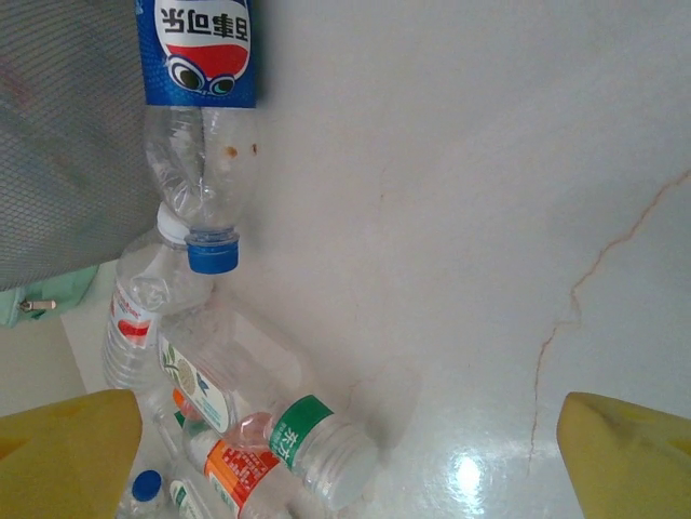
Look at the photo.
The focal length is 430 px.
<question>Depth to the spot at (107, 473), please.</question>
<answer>Roughly 8.3 cm from the viewpoint.</answer>
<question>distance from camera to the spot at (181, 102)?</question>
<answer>Roughly 20.7 cm from the viewpoint.</answer>
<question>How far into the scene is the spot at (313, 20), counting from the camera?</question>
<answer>About 20.4 cm from the camera.</answer>
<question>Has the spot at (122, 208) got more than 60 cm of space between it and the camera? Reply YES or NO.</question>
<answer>NO.</answer>
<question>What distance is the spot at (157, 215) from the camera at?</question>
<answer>Maybe 29.4 cm.</answer>
